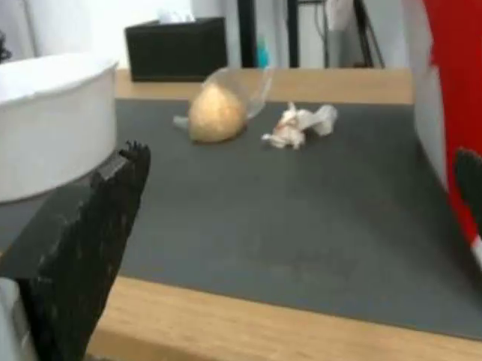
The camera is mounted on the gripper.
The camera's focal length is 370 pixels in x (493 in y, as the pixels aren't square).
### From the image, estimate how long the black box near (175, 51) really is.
22.4 cm

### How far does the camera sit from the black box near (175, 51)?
81.6 cm

